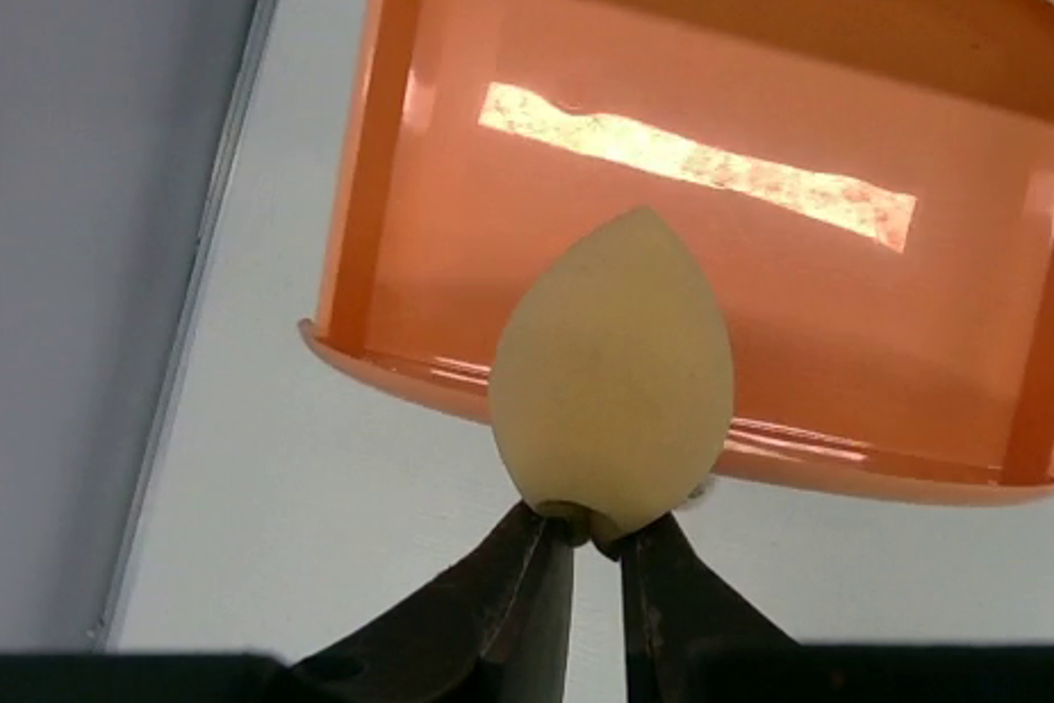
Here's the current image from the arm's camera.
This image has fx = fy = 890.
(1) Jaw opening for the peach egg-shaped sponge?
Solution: 3.9 centimetres.
